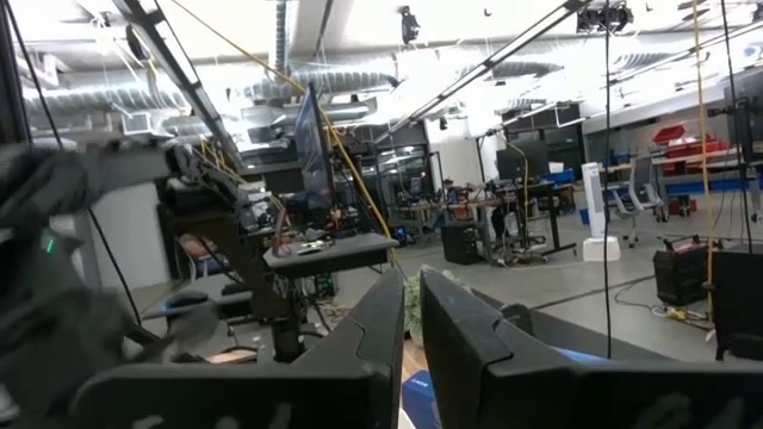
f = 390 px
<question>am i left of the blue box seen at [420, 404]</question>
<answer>yes</answer>
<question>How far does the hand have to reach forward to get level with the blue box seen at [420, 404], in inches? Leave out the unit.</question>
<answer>9.7</answer>
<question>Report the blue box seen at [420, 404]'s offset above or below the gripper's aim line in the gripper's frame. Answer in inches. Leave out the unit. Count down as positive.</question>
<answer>12.1</answer>
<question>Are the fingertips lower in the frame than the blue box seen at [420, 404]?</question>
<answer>no</answer>
